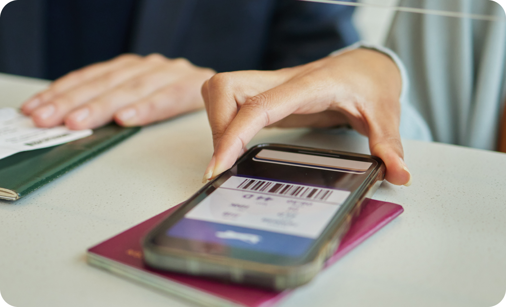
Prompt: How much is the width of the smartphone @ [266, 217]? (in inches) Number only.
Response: 2.8

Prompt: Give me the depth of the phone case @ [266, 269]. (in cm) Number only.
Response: 25.8

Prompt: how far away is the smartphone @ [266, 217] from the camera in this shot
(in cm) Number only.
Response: 30.0

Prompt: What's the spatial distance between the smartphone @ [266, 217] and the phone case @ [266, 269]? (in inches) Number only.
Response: 1.8

